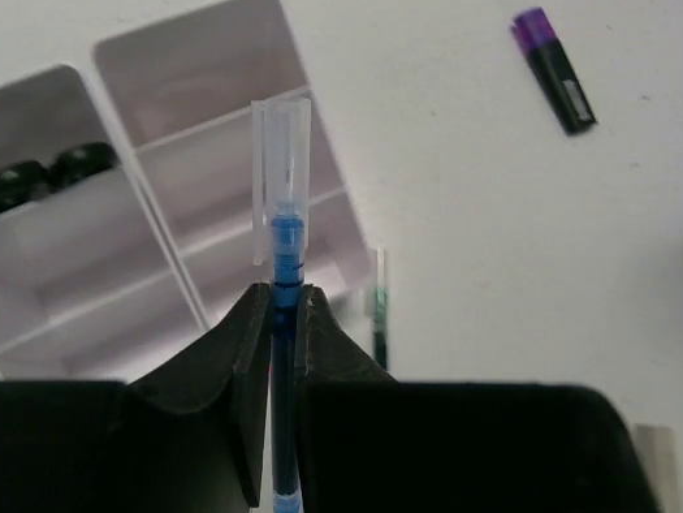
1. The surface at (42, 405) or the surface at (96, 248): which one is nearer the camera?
The closer one is the surface at (42, 405).
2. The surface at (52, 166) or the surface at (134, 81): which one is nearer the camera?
The closer one is the surface at (52, 166).
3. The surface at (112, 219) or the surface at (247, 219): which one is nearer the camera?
The closer one is the surface at (112, 219).
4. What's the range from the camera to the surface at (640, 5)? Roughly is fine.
Somewhere near 44 cm.
